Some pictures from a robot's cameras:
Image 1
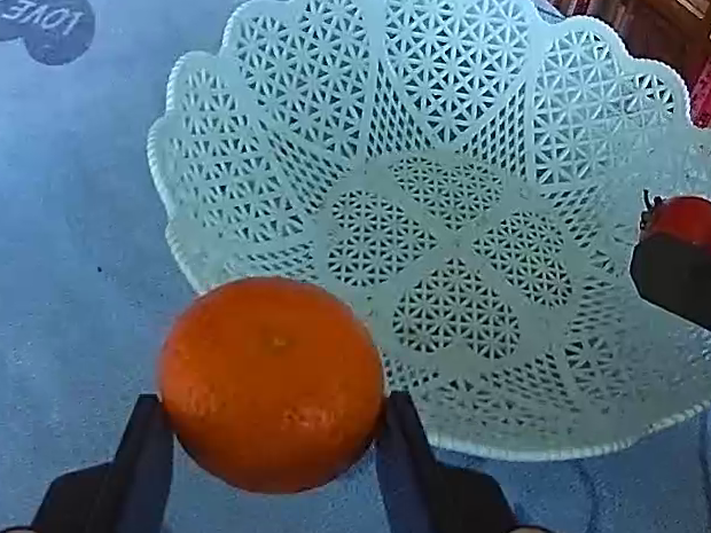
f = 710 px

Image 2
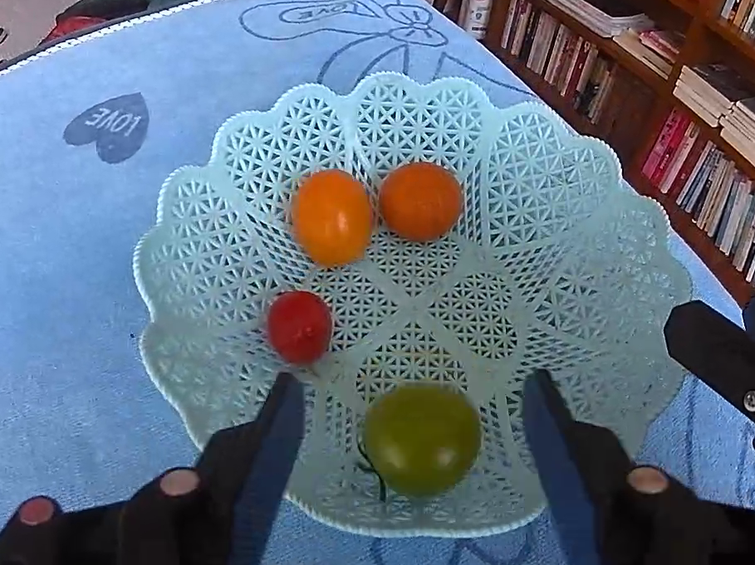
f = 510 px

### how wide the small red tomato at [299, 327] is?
~2.7 centimeters

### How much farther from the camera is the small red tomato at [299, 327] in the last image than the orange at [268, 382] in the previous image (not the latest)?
8.6 centimeters

